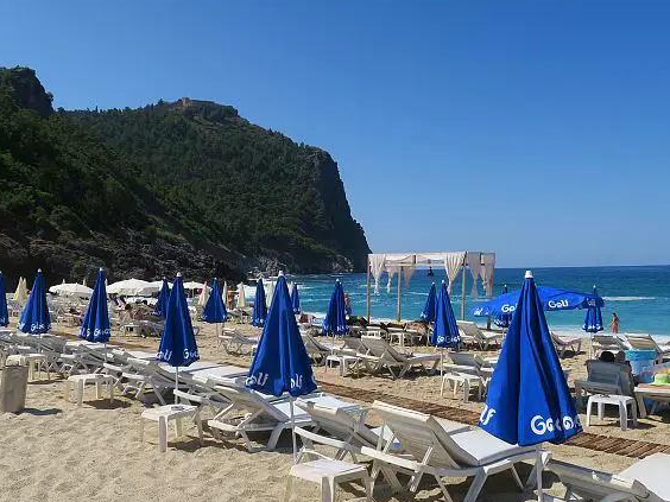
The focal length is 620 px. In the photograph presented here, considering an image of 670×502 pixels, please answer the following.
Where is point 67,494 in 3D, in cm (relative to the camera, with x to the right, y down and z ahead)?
(-208, 189, 486)

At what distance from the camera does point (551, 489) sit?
4.95 metres

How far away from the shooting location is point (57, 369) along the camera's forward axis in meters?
10.8

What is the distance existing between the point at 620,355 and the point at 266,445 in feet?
21.0

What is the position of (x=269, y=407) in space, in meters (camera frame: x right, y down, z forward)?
(-0.67, 1.60, 6.33)

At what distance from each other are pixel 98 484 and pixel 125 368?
406cm

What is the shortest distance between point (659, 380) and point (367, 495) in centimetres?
552

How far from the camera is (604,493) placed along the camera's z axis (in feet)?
12.3

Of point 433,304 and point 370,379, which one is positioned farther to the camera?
point 433,304

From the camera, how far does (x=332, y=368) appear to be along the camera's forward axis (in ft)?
39.8

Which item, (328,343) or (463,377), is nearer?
(463,377)

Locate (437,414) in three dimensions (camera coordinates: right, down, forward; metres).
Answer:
(1.32, 2.10, 7.82)

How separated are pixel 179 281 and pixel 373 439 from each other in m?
3.48

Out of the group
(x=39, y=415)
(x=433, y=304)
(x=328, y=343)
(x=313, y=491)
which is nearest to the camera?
(x=313, y=491)

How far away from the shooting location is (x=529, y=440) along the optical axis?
11.1 ft

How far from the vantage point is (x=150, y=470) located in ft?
18.0

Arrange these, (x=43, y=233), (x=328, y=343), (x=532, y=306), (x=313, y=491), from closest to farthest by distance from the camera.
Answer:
(x=532, y=306), (x=313, y=491), (x=328, y=343), (x=43, y=233)

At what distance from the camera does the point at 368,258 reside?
66.5ft

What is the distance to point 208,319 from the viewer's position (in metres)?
15.0

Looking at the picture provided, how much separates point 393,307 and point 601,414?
123ft

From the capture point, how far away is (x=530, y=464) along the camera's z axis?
531 cm

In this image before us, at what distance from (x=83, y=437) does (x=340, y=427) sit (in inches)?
120
